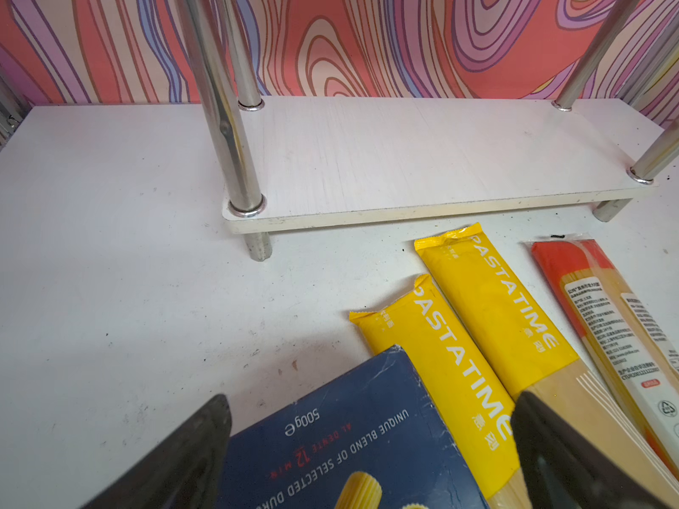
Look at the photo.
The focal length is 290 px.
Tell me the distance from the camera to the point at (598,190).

roughly 29 cm

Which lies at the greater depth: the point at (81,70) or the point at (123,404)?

the point at (81,70)

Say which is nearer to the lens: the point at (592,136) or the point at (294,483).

the point at (294,483)

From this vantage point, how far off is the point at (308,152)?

roughly 30 cm

